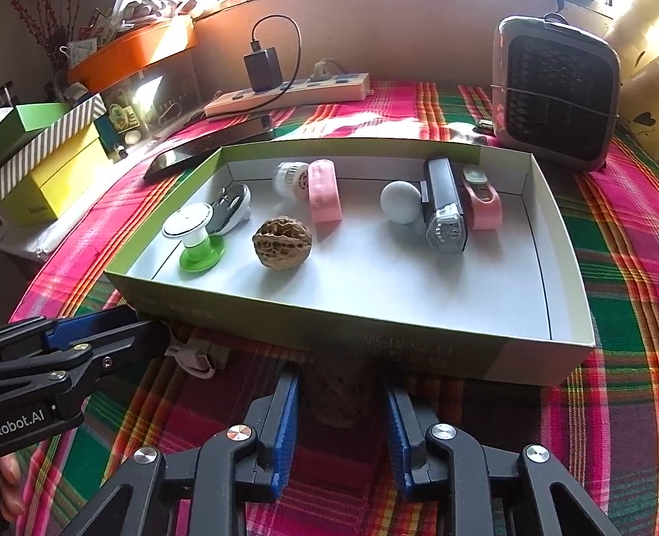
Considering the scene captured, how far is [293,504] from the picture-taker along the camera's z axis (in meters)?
0.10

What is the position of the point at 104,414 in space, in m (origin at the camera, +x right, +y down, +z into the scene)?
(-0.129, 0.080, 0.131)

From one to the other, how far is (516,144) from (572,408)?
0.23 m

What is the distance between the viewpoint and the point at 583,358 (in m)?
0.09

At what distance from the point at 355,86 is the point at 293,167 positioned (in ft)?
0.82

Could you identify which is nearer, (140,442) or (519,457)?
(519,457)

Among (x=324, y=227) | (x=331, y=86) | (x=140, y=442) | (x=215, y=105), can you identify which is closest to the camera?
(x=140, y=442)

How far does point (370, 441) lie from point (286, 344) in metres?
0.06

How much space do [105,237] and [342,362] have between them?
28.4 centimetres

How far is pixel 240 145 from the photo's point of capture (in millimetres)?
240

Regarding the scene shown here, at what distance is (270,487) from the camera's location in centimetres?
6.2

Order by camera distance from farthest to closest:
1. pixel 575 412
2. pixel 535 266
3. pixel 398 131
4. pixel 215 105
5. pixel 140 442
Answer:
pixel 215 105 → pixel 398 131 → pixel 535 266 → pixel 140 442 → pixel 575 412

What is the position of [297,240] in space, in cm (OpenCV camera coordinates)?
(-1.7, -1.4, 16.4)

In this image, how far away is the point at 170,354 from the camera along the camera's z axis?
145 mm

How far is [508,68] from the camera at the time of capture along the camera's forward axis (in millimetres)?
192

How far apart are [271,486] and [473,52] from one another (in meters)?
0.59

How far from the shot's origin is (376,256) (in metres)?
0.18

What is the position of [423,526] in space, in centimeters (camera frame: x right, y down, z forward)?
(3.4, 9.3, 8.2)

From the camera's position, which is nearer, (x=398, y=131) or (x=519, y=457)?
(x=519, y=457)

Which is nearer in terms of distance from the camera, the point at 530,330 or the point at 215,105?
the point at 530,330

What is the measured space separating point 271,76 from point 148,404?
1.482ft

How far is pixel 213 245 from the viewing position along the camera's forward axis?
0.20m

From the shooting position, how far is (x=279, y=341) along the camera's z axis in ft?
0.45
